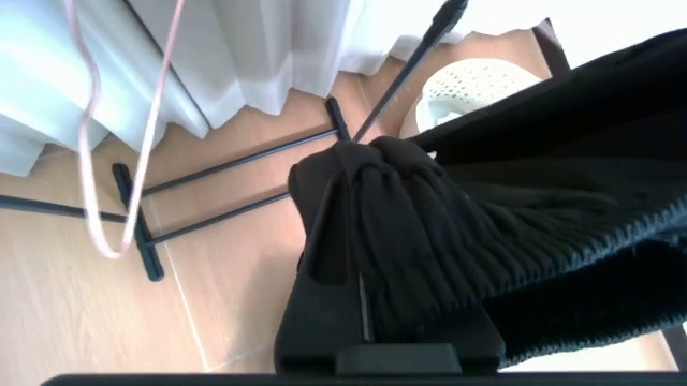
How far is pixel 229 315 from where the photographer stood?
115.9 centimetres

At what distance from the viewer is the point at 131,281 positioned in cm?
113.1

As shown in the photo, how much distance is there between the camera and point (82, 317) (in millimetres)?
1090

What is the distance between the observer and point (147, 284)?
3.729ft

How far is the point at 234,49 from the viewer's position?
2.972ft

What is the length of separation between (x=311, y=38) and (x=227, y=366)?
1.04 meters

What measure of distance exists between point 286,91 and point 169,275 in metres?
0.73

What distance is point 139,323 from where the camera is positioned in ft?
3.65

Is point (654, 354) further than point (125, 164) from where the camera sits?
Yes

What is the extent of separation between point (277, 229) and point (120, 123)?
570 millimetres

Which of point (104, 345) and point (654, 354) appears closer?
point (104, 345)

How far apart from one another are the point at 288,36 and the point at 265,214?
587mm

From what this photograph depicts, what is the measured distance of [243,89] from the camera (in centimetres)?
114.4

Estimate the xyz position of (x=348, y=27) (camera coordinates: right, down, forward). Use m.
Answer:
(0.021, -0.441, 0.927)

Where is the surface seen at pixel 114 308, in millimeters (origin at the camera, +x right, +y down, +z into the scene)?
(-720, 365, 1109)

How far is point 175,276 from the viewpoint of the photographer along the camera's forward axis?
1154 millimetres

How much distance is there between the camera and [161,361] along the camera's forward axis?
3.618 feet

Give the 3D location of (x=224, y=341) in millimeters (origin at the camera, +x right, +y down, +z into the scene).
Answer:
(-377, 484, 1143)

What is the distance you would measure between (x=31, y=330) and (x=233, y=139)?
0.85 meters

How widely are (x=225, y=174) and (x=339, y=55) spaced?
0.56 metres
